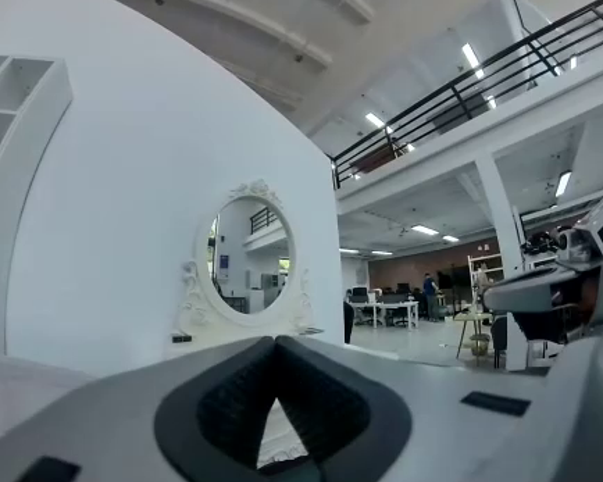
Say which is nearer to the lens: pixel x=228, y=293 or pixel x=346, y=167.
Pixel x=228, y=293.
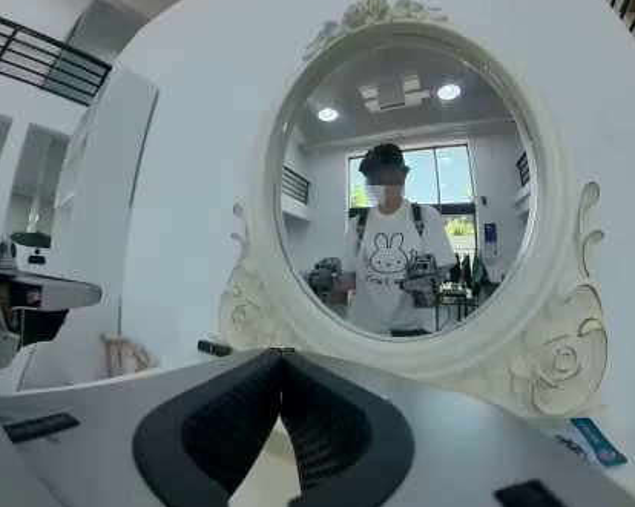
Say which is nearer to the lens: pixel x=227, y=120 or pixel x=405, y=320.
Pixel x=405, y=320.
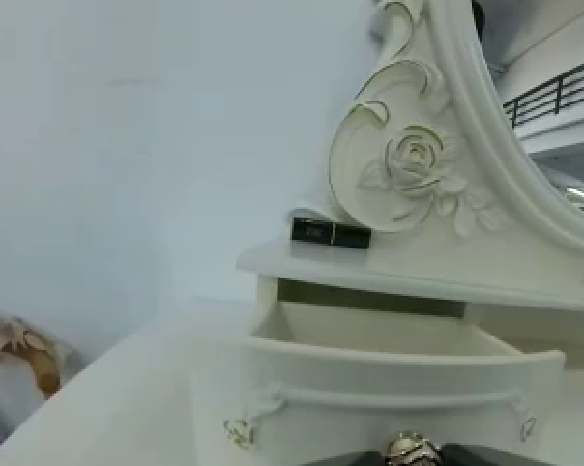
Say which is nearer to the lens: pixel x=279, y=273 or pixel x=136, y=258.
Pixel x=279, y=273.
